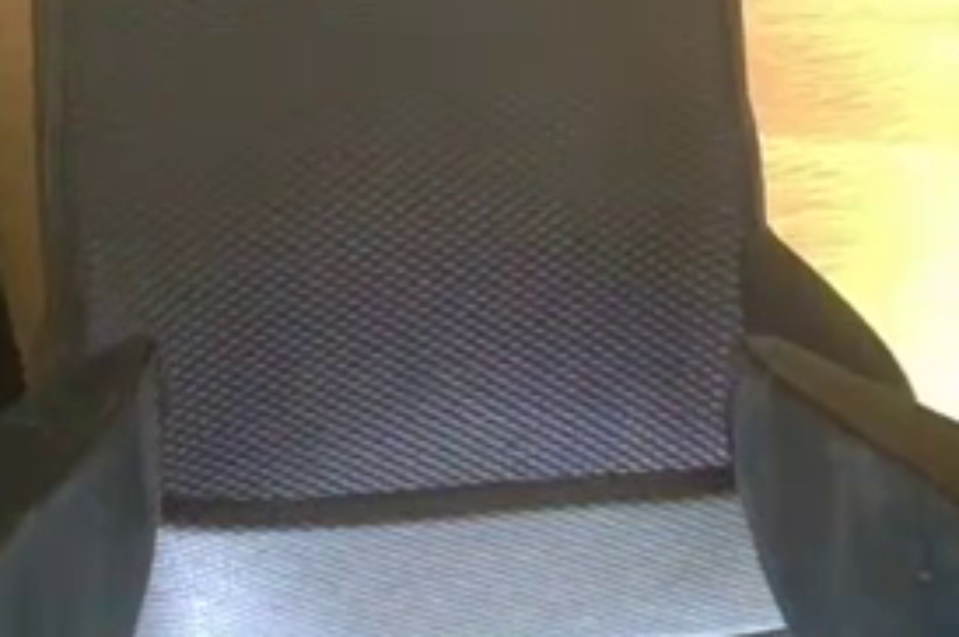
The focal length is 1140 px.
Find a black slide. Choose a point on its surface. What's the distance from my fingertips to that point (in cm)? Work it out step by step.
Where the fingertips would meet: pixel (432, 405), depth ≈ 10.9 cm
Black slide: pixel (407, 183), depth ≈ 12.3 cm
Forward = object depth - fingertip depth = 12.3 - 10.9 = 1.4 cm
Right of the fingertips ≈ -0.1 cm
Down from the fingertips ≈ -2.2 cm
Distance = √(forward² + right² + down²) = √(1.4² + (-0.1)² + (-2.2)²) = 2.6 cm
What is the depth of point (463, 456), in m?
0.120
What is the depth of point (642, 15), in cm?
12.8
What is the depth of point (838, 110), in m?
0.167
